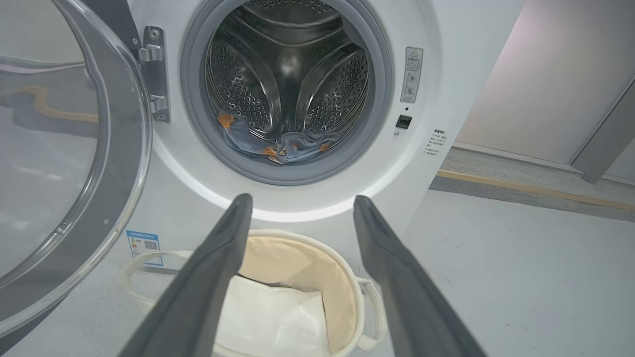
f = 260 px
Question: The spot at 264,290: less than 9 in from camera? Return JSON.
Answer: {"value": false}

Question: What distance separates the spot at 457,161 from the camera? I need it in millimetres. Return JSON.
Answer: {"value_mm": 1340}

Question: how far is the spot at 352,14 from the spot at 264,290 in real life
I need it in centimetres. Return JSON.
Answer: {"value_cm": 54.4}

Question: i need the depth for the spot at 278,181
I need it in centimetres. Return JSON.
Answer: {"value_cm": 50.2}

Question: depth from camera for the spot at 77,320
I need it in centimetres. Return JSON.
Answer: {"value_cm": 49.7}

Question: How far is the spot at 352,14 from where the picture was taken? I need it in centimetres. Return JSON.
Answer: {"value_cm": 34.0}

